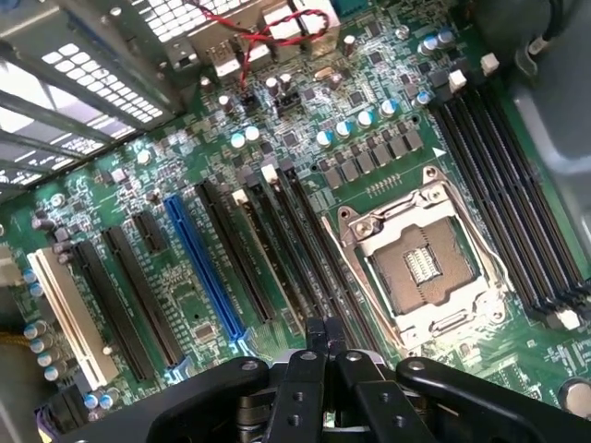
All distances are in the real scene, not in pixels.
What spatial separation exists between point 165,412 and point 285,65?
192 mm

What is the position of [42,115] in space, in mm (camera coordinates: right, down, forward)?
(-108, -47, 154)

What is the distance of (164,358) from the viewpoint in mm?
208

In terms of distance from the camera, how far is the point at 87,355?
7.98 inches

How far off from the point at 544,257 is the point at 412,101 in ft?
0.389

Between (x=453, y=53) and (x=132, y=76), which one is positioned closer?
(x=132, y=76)

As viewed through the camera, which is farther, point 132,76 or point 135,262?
point 135,262

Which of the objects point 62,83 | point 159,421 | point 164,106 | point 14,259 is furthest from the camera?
point 14,259

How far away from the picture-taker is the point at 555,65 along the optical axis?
0.592 ft

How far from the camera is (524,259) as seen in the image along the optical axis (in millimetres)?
209

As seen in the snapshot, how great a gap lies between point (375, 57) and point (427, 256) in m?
0.121

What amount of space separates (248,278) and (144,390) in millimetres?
97

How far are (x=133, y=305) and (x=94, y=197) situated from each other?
6.9cm

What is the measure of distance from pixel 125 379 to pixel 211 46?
0.200m

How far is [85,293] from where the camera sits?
0.217m

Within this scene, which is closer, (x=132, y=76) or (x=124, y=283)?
(x=132, y=76)

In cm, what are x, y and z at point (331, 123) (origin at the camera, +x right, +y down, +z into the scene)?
(2.1, -6.0, 21.4)

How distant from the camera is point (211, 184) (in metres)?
0.210

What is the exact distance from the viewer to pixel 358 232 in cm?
20.8

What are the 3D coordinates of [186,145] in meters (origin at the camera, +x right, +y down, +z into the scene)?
(-0.064, -0.048, 0.216)

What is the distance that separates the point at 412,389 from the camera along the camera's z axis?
100 mm

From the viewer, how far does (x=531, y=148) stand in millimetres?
213

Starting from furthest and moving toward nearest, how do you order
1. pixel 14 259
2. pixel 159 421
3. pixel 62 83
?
pixel 14 259
pixel 62 83
pixel 159 421
